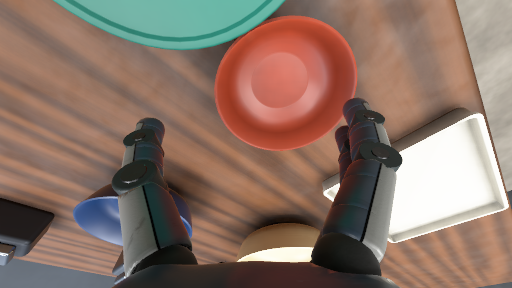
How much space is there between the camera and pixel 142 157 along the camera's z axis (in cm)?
8.5

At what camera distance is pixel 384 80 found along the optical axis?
0.179 m

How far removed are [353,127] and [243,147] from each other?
0.157 meters

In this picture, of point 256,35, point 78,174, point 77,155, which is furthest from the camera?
point 78,174

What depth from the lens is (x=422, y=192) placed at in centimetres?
29.4

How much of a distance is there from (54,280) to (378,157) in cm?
278.0

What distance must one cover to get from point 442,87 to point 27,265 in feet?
9.423

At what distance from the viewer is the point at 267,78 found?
6.67 inches

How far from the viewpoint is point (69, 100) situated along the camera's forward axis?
0.188m

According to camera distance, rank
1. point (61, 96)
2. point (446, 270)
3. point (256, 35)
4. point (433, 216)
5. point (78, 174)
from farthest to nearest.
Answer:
point (446, 270), point (433, 216), point (78, 174), point (61, 96), point (256, 35)

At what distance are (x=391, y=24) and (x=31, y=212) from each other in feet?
1.789

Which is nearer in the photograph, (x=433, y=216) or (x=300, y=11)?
(x=300, y=11)

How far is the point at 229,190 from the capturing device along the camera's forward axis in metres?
0.290

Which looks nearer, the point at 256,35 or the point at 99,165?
the point at 256,35

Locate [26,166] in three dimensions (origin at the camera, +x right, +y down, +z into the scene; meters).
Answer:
(-0.311, 0.030, 0.249)

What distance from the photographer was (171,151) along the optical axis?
0.235 metres

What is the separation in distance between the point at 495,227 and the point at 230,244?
0.563 meters

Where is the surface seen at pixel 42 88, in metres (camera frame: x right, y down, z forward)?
(-0.209, -0.054, 0.180)

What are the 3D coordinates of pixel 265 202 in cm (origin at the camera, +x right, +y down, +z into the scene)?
(1.6, 10.0, 31.3)

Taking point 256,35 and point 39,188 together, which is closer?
point 256,35

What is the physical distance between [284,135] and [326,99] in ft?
0.170

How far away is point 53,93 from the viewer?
183mm

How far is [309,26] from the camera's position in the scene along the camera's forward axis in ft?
0.394
